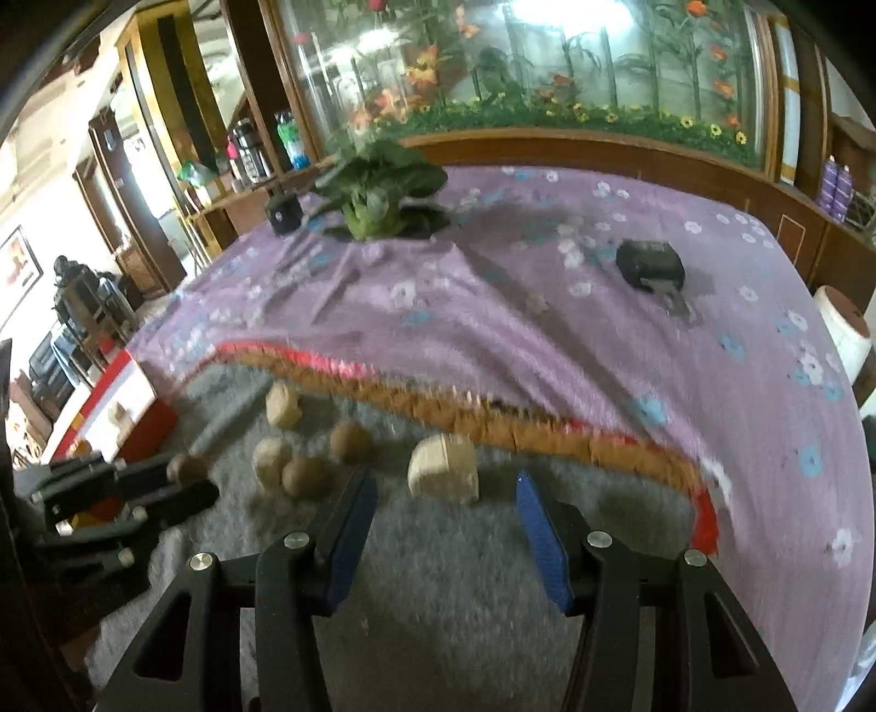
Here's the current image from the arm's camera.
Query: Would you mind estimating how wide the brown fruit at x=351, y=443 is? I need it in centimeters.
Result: Something like 2.2 cm.
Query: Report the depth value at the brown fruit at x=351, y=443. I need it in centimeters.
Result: Approximately 15.3 cm.
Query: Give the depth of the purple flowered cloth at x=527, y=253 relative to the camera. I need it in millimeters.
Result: 274 mm, roughly.
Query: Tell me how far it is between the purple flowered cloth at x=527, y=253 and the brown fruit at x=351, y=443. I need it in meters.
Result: 0.223 m
